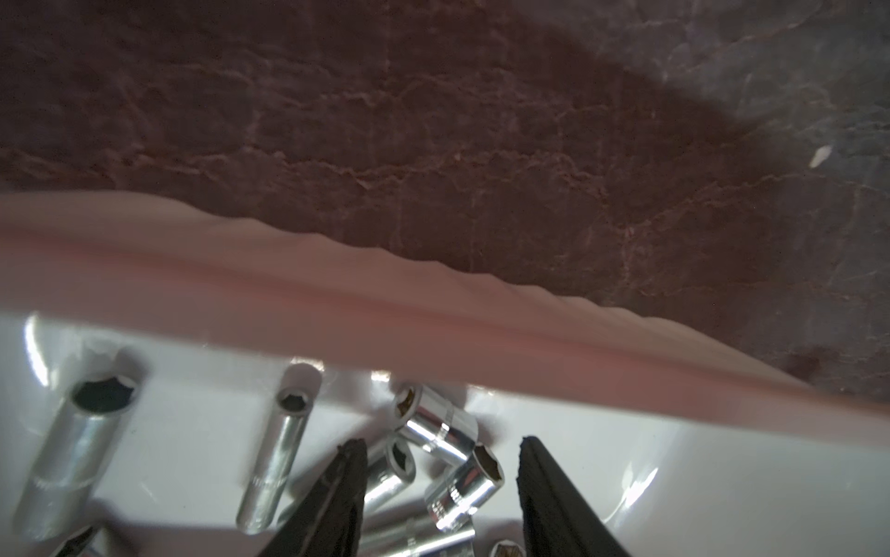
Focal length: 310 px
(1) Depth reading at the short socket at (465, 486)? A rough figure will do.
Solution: about 11 centimeters
